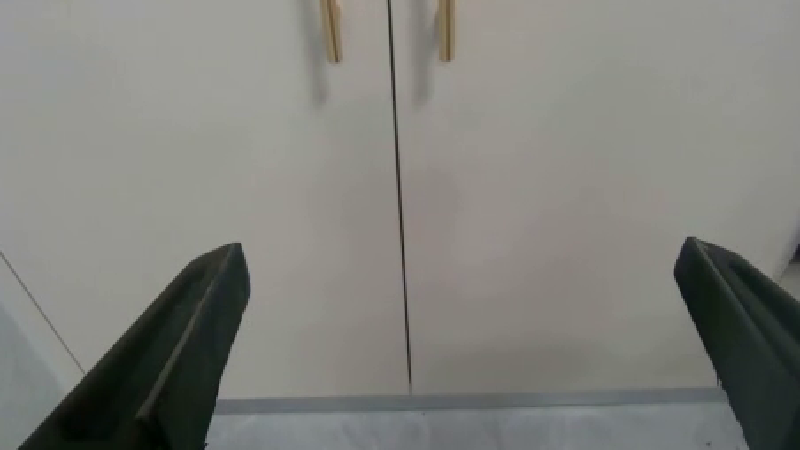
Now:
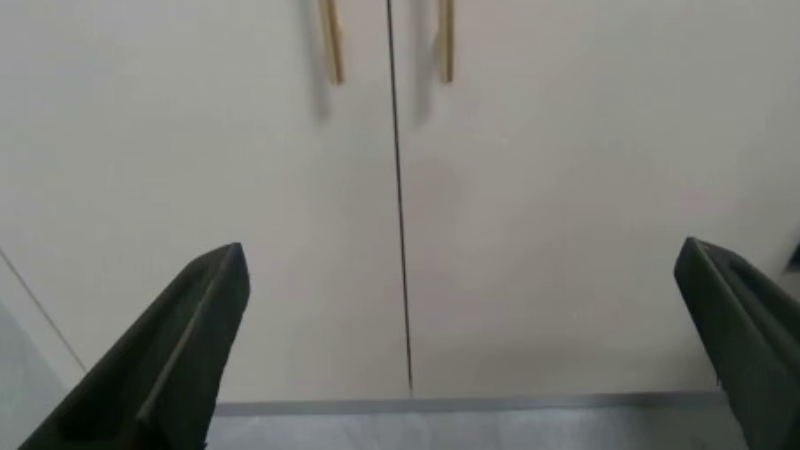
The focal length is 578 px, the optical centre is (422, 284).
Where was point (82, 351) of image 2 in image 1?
[79, 352]
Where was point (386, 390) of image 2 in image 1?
[385, 387]
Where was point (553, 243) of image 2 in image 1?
[554, 233]
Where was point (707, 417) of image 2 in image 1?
[710, 414]
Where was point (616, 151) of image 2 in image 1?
[619, 136]
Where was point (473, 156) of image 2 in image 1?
[473, 142]
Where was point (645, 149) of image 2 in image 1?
[648, 135]
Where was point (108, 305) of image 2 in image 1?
[101, 298]
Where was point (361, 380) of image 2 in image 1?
[360, 375]
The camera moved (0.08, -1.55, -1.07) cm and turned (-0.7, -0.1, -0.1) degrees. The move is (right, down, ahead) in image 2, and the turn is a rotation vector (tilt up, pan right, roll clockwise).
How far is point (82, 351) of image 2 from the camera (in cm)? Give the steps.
In image 1: (79, 352)
Lens distortion: small
With the camera's turn undone = (79, 352) rotated by (0.7, 0.1, 0.1) degrees = (81, 344)
Parallax in y = 344 - 351 = -7 px, too small to triangulate
Depth ≈ 64.2 cm
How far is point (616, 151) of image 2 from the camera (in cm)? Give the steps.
In image 1: (619, 136)
Lens distortion: small
With the camera's turn undone = (619, 136) rotated by (0.7, 0.1, 0.1) degrees = (621, 129)
Parallax in y = 129 - 151 = -22 px
Pixels from centre = 129 - 284 = -155 px
Depth = (focal length · move down - pixels from centre · move ahead) / parallax = (578 · (-1.55) - (-155) · (-1.07)) / (-22) = (-895.9 - 165.85) / (-22) = -1061.75 / (-22) = 48.3 cm
